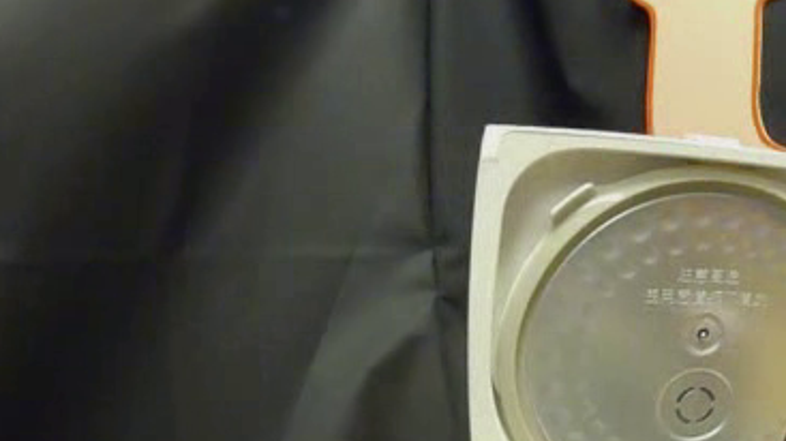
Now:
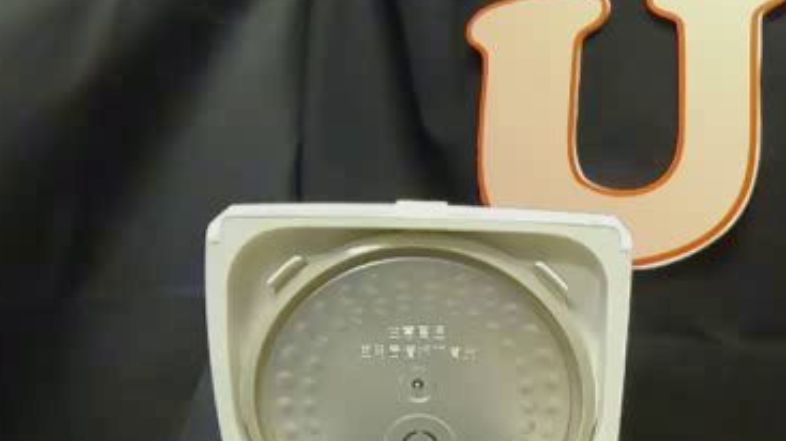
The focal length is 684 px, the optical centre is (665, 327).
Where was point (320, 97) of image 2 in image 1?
[447, 51]
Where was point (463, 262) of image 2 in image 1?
[762, 200]
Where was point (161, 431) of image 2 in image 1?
[275, 407]
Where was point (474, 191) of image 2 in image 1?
hidden
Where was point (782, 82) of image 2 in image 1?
out of view
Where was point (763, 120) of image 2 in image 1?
out of view
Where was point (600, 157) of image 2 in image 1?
out of view
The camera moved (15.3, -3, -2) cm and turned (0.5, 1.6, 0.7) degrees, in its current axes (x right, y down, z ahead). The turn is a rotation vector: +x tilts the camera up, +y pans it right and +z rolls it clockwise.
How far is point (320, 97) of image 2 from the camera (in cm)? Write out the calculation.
In image 1: (447, 51)
Lens distortion: too large to triangulate
Estimated depth ≈ 74.5 cm
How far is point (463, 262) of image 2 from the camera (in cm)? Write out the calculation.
In image 1: (762, 200)
Lens distortion: too large to triangulate
Estimated depth ≈ 36.3 cm
